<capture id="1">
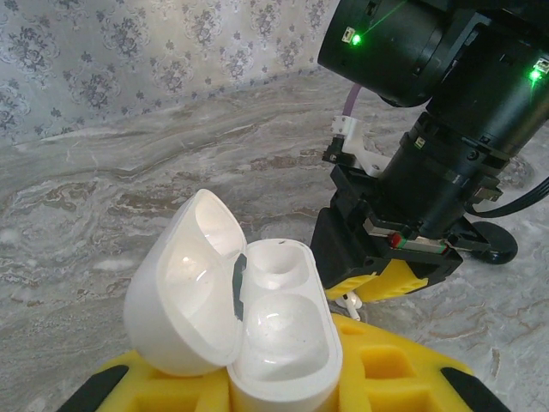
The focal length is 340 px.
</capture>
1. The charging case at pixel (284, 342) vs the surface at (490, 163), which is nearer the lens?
The charging case at pixel (284, 342).
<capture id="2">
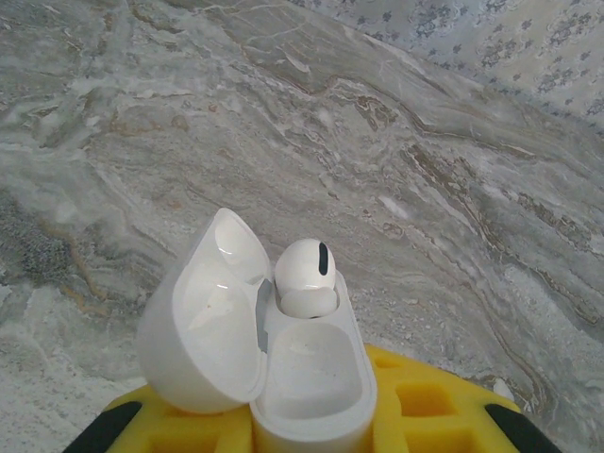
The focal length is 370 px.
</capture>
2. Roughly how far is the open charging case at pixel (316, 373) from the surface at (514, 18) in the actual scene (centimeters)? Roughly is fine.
57 cm.
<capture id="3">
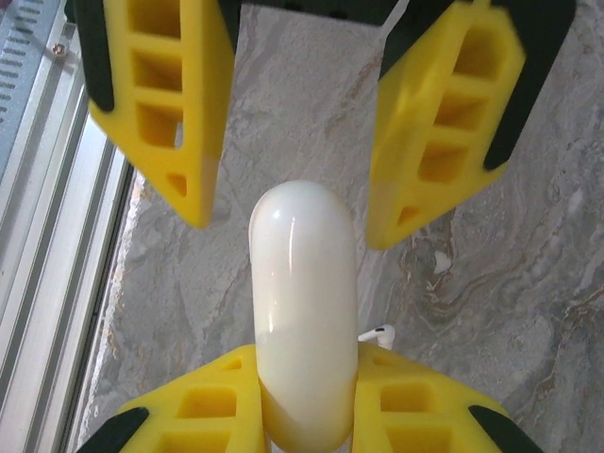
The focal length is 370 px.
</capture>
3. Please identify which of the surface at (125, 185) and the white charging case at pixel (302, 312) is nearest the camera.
The white charging case at pixel (302, 312).
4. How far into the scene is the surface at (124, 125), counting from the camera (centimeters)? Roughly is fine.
8 cm.
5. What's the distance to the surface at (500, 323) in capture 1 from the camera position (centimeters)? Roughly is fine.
28 cm.
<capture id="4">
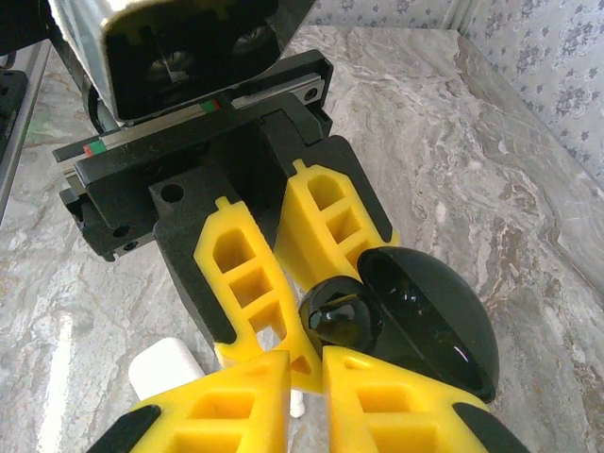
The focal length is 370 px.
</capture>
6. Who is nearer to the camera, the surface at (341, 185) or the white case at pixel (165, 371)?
The surface at (341, 185).
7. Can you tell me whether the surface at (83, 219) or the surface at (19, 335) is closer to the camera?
The surface at (83, 219).
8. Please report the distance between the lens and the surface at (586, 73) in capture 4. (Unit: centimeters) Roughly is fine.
53 cm.
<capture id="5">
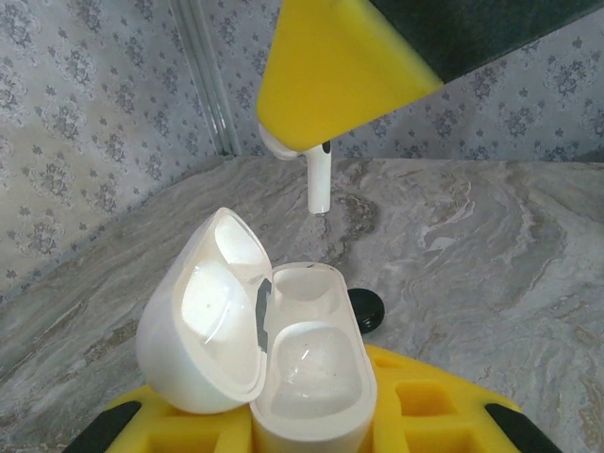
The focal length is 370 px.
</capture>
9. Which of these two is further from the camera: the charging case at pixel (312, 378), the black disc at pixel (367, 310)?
The black disc.
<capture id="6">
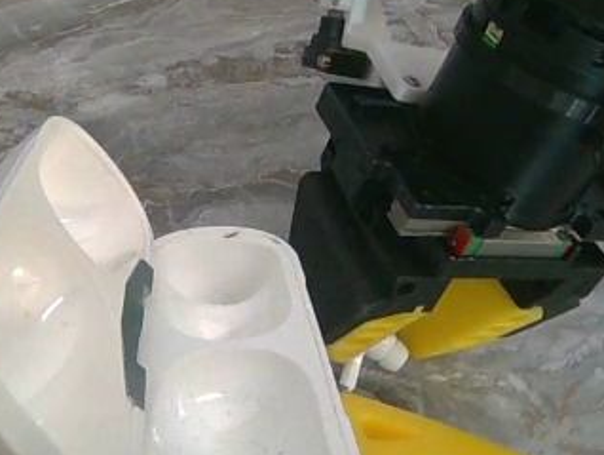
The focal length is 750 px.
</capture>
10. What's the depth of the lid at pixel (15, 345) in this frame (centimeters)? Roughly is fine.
6 cm.
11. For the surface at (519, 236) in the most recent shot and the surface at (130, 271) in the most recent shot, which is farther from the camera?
The surface at (519, 236) in the most recent shot.
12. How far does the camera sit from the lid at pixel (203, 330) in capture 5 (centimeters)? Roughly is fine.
6 cm.
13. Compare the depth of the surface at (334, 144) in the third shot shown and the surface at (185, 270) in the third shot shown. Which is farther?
The surface at (334, 144) in the third shot shown.
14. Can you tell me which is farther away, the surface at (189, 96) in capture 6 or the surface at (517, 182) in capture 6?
The surface at (189, 96) in capture 6.
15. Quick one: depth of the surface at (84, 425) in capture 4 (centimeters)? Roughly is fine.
26 cm.
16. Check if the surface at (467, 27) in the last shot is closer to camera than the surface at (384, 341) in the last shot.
Yes.
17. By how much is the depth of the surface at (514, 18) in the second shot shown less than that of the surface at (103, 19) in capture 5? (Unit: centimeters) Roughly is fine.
12 cm.
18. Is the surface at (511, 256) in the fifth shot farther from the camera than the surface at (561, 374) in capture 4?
Yes.
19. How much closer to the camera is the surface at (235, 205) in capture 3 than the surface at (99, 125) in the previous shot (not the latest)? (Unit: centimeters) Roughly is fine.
27 cm.
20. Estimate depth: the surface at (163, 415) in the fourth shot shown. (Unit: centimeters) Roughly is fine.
6 cm.
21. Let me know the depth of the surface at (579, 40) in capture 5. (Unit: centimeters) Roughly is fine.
50 cm.
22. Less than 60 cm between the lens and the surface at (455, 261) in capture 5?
Yes.
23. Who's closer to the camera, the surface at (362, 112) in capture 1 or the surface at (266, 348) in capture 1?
The surface at (266, 348) in capture 1.
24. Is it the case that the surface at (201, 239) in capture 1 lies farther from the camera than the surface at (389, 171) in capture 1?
No.
